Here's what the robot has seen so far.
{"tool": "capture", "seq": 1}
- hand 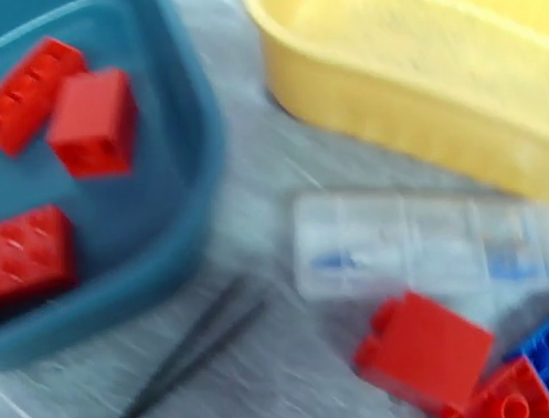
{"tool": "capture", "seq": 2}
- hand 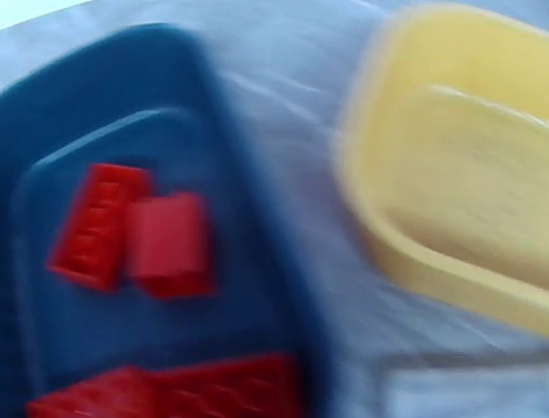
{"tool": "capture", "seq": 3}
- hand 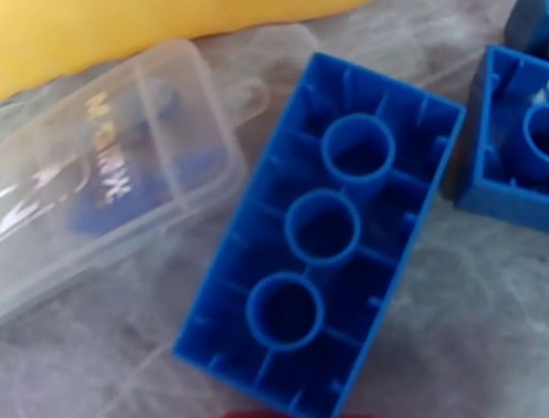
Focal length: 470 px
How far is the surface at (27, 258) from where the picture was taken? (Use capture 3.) 9.8 centimeters
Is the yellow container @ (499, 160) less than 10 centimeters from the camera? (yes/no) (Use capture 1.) No
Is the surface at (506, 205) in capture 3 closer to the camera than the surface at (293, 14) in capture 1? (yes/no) Yes
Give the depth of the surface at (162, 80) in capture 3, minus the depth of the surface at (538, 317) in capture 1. -8.3 centimeters
